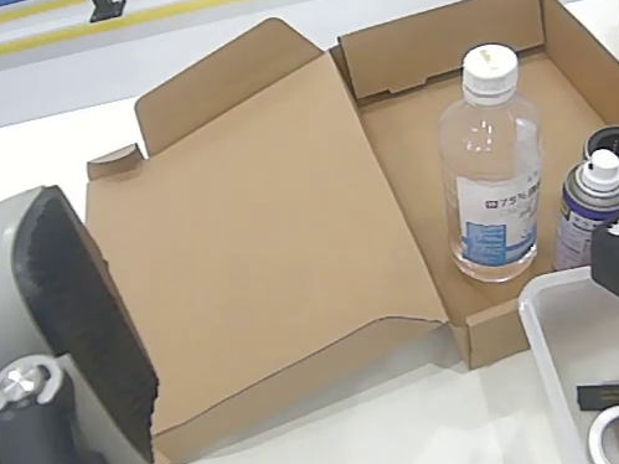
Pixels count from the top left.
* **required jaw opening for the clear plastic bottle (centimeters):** 6.1
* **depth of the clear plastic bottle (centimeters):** 35.3
